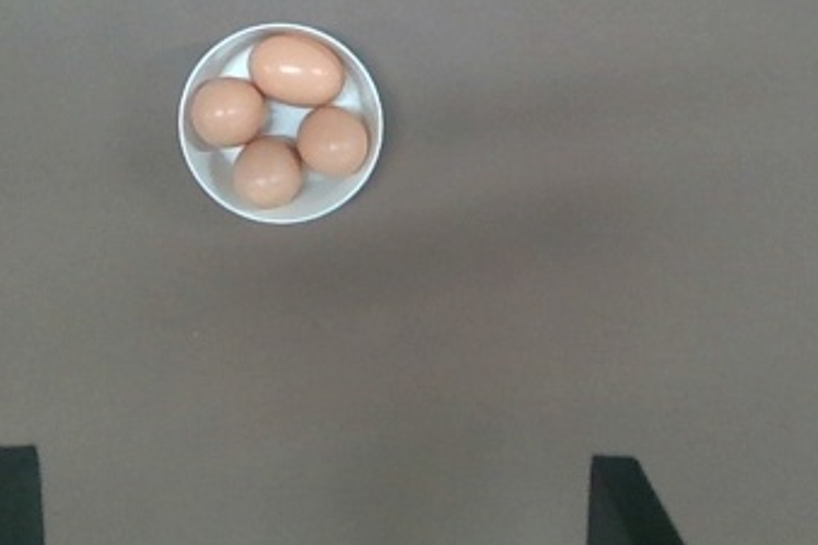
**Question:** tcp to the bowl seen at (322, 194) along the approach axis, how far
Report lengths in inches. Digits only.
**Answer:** 15.8

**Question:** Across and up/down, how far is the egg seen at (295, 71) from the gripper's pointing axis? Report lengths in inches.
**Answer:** 1.5 left, then 2.1 up

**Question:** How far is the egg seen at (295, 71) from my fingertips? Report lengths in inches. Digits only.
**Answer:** 15.6

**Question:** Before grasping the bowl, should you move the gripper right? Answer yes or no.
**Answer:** no

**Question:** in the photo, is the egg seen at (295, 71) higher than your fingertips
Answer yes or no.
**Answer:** yes

